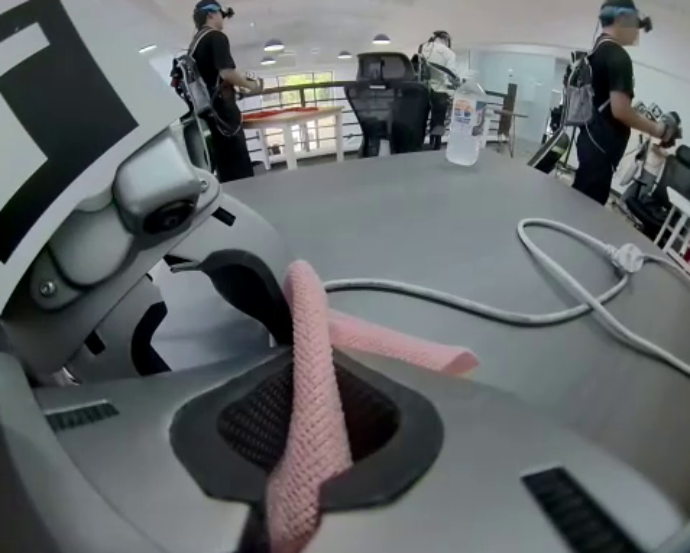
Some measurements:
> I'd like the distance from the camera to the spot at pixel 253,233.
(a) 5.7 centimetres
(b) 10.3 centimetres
b
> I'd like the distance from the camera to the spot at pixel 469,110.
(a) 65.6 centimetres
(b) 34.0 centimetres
b
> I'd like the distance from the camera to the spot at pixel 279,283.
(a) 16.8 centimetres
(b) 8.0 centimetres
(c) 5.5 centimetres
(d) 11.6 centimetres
d
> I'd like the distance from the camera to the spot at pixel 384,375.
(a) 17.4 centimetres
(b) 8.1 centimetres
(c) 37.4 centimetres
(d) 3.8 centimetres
b
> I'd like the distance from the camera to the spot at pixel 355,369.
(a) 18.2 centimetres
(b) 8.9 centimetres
b
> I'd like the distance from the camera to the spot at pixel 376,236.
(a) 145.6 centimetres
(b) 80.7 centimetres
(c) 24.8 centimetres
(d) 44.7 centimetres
c
